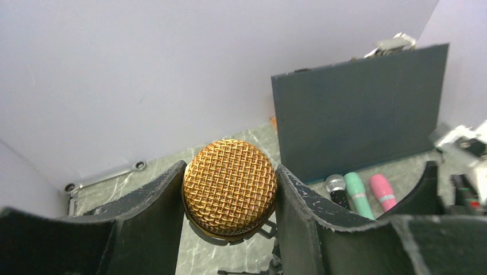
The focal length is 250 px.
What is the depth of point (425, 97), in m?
0.632
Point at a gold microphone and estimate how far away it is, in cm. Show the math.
Position in the image: (230, 183)
Edges: (224, 139), (235, 243)
Span in the image = sqrt((235 - 224)**2 + (243 - 139)**2) = 105 px
True span ~ 5.3 cm
Distance from the camera = focal length * true span / span in the image = 250 * 5.3 / 105 = 12.6 cm
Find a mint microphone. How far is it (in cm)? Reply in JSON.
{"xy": [355, 188], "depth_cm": 61.7}
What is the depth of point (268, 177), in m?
0.127
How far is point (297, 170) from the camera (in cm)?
63.8
